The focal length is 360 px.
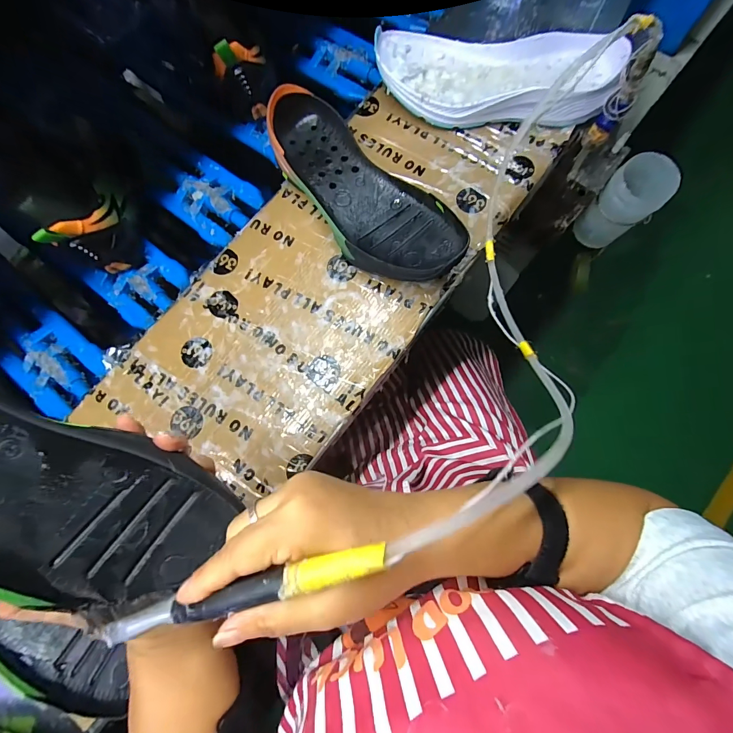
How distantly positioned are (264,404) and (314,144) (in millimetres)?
300

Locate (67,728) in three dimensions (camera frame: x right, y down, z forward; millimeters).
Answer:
(-271, 327, 322)

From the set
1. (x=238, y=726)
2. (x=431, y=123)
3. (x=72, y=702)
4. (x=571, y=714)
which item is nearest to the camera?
(x=571, y=714)

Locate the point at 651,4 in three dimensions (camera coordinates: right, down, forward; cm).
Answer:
(33.8, -42.9, 42.1)

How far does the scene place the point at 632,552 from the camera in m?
0.222

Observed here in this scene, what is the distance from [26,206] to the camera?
0.336 metres

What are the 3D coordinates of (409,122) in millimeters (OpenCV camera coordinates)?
(52, -299, 435)

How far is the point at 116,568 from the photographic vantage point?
21.4 centimetres

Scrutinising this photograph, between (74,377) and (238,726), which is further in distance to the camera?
(74,377)

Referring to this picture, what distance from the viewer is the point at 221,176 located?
483 mm

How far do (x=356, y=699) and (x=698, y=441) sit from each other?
1543 millimetres

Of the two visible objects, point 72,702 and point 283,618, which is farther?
point 72,702

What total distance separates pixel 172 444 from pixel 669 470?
1.663 m

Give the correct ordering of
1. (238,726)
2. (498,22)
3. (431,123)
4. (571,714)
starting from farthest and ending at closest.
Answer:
(498,22)
(431,123)
(238,726)
(571,714)

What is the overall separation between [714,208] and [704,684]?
1.781 m

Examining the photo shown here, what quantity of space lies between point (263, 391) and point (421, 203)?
264 millimetres

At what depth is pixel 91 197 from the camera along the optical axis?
0.388m

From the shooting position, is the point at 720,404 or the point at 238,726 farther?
the point at 720,404

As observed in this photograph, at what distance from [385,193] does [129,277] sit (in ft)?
1.096

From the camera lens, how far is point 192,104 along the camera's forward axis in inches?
24.53

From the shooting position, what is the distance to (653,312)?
1.301m

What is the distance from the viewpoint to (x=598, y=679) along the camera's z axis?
5.86 inches

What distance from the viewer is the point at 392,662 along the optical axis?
18.7 cm
